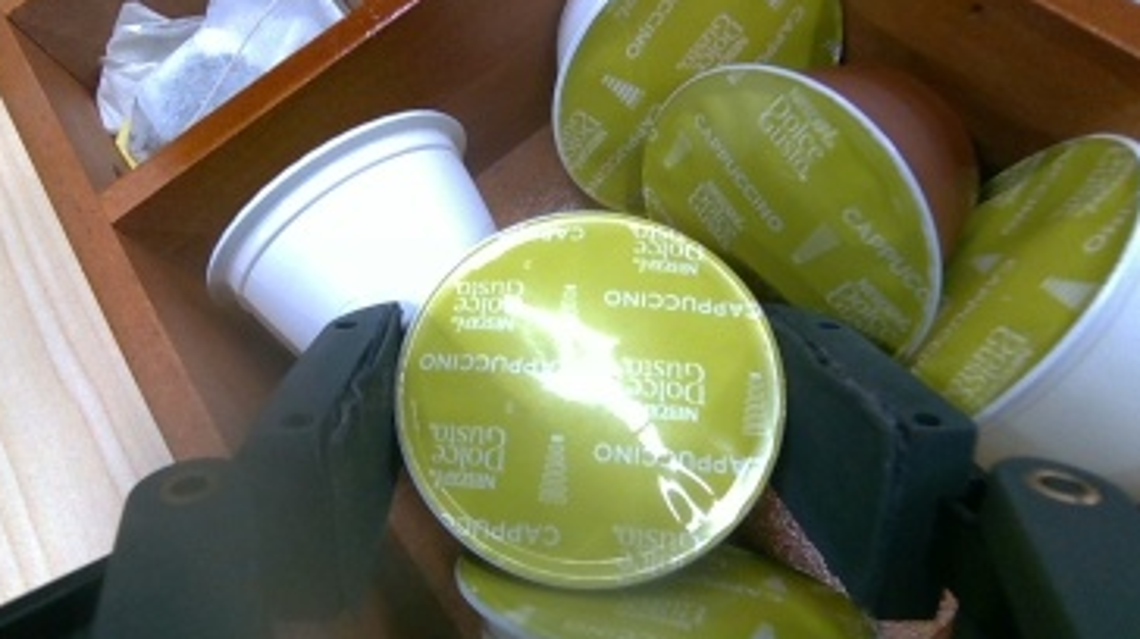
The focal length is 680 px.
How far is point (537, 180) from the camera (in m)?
0.152
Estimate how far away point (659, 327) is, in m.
0.080
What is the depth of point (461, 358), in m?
0.081
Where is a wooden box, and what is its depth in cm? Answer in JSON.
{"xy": [994, 14], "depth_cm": 9.5}
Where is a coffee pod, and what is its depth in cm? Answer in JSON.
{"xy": [346, 242], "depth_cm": 10.5}
